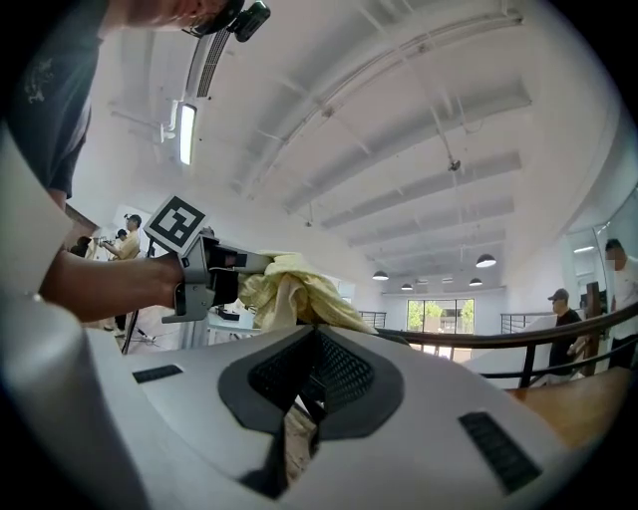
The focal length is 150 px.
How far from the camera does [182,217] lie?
5.67 inches

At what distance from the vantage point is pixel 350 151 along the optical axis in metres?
2.428

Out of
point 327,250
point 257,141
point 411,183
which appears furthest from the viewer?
point 327,250

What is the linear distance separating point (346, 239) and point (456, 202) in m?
3.662

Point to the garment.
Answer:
(289, 288)

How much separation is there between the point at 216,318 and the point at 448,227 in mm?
5429

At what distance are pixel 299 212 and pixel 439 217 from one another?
3.954 meters

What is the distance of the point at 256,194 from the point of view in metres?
3.515

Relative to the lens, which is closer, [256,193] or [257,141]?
[257,141]

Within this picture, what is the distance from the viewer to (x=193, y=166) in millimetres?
2627

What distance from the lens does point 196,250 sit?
153mm

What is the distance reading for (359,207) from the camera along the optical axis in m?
4.006

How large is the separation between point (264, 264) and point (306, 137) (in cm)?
265.0

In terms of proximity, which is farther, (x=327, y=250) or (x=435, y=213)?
(x=327, y=250)

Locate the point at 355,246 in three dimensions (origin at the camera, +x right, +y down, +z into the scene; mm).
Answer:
(1391, -232, 5630)

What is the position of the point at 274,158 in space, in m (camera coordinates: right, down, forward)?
(-0.816, -1.732, 2.456)

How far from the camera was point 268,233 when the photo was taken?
405.6 cm

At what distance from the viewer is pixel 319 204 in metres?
4.008
